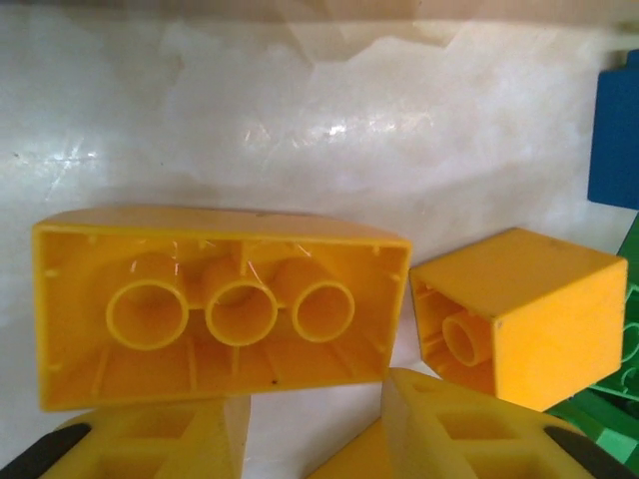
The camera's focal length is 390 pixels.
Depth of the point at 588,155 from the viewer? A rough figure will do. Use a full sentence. The estimated depth of the point at 588,155 from the camera is 12 centimeters.
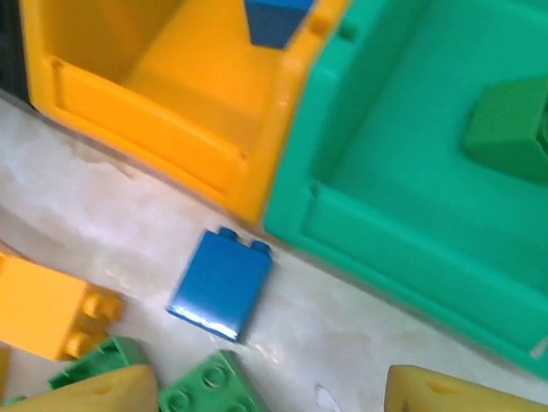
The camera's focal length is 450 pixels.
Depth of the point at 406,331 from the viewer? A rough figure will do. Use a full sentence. The estimated depth of the point at 406,331 from the camera is 18 centimeters.
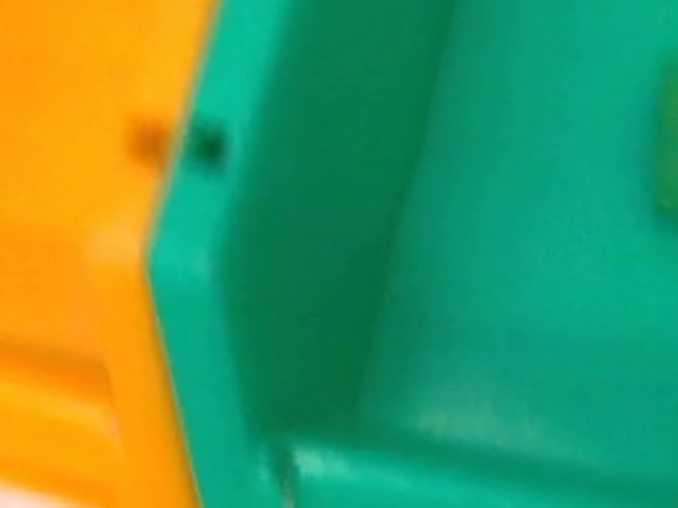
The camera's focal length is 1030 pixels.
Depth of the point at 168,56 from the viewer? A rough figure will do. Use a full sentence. The estimated depth of the point at 168,56 from the camera is 15 centimeters.
